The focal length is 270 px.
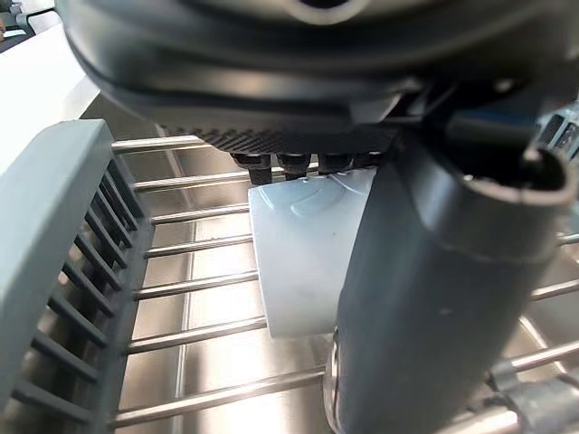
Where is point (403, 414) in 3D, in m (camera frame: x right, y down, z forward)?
(0.025, 0.046, 0.067)

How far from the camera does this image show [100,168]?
136mm

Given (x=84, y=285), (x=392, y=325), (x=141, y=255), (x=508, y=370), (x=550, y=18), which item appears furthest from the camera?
(x=141, y=255)

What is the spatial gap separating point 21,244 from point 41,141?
0.07m

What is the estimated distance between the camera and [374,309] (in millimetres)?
61

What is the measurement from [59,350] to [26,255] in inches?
1.43

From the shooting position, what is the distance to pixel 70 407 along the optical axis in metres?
0.10

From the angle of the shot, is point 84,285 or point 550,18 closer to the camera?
point 550,18

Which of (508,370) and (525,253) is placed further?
(508,370)

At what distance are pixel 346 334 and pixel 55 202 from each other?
4.92 inches

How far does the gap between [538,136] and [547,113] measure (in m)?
0.23

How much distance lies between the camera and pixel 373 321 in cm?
6.2

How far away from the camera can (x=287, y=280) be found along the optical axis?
0.10 meters

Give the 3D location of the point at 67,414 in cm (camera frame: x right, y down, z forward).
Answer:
(-8.8, 6.9, 9.8)

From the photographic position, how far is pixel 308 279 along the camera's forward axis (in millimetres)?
103

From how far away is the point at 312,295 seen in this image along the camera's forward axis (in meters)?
0.10

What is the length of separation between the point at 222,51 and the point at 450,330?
0.206 feet

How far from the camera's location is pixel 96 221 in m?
0.13

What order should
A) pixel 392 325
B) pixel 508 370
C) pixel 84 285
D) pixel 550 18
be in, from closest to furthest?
pixel 550 18 → pixel 392 325 → pixel 508 370 → pixel 84 285

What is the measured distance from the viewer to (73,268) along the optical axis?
4.47 inches

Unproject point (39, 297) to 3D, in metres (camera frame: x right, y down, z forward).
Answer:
(-0.095, 0.024, 0.096)

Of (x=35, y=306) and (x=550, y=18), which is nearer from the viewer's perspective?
(x=550, y=18)

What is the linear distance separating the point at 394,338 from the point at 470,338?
1.4cm
